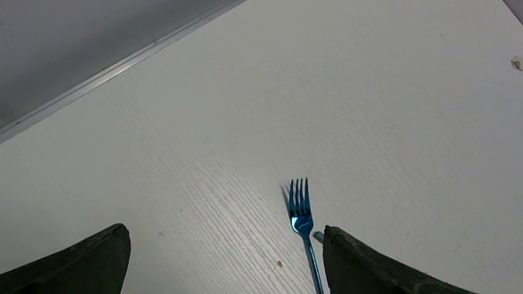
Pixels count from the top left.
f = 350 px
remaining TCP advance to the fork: 13.7 cm
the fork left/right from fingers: 7.0 cm to the right
